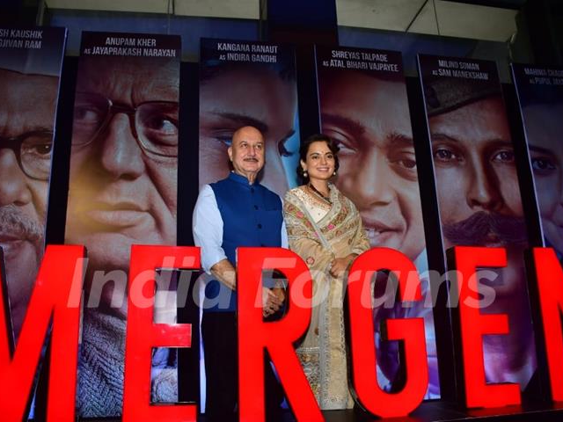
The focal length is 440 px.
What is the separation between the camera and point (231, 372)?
2.50 meters

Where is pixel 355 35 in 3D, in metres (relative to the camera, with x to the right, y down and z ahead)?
(0.84, -1.99, 4.93)

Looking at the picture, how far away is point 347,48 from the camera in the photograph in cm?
351

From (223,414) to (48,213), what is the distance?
1.78m

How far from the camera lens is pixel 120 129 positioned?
3.03m

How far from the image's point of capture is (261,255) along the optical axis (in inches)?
87.9

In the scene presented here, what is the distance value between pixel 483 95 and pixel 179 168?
8.38 feet

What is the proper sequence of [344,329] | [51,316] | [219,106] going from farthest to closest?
[219,106] > [344,329] > [51,316]

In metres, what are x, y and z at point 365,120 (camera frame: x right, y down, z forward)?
(0.64, -0.69, 3.33)

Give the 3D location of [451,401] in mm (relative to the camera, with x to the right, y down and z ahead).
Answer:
(1120, 1253, 2865)

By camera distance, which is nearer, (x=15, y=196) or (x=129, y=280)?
(x=129, y=280)

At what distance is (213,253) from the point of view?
260 centimetres

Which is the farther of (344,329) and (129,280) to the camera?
(344,329)

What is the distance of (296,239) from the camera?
2.78 meters

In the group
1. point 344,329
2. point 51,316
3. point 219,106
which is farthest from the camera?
point 219,106

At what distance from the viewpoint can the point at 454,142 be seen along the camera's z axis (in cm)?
344

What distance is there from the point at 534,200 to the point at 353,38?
2.66 m

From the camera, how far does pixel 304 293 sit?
2.19 metres

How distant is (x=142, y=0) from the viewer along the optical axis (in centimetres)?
431

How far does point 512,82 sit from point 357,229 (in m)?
2.14

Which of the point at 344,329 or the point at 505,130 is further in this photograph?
the point at 505,130

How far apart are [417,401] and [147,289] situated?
4.76 feet

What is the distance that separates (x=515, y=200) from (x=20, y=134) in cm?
364
